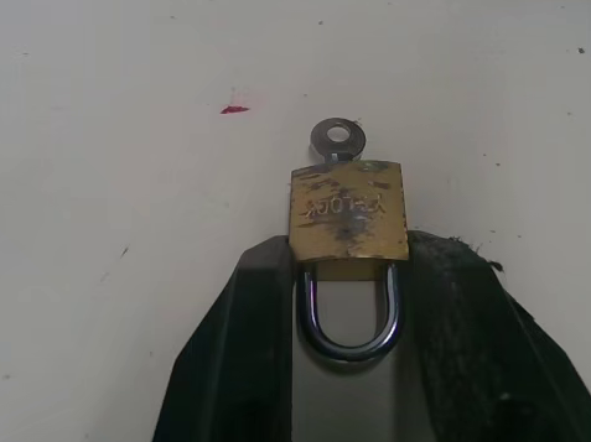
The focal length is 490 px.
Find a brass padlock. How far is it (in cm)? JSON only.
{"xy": [348, 227], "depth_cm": 9.4}
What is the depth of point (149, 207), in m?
0.116
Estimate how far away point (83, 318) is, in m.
0.102
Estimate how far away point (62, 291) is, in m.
0.106
